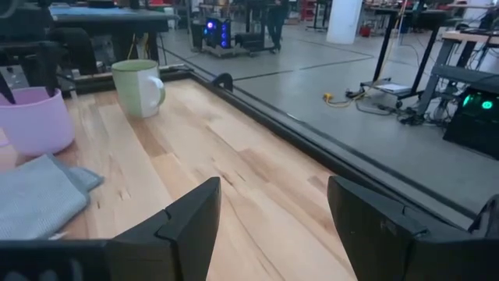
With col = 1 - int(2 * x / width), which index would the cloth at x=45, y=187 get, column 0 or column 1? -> column 1
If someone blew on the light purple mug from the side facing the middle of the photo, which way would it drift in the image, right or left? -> left
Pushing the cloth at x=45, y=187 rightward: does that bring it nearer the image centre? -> yes
